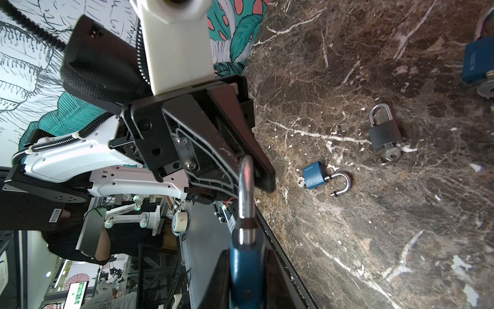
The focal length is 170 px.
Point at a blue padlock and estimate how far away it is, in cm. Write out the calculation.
Position in the image: (245, 267)
Opposite edges: (231, 232), (262, 232)
Size in the image = 262 − 231 = 31 px
Physical size ≈ 1.3 cm
Depth = focal length × physical size ÷ size in the image = 170 × 1.3 ÷ 31 = 7.1 cm
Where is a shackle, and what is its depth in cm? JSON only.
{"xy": [245, 187], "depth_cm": 7.3}
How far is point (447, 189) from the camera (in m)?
0.181
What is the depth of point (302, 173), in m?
0.338
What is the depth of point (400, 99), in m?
0.228
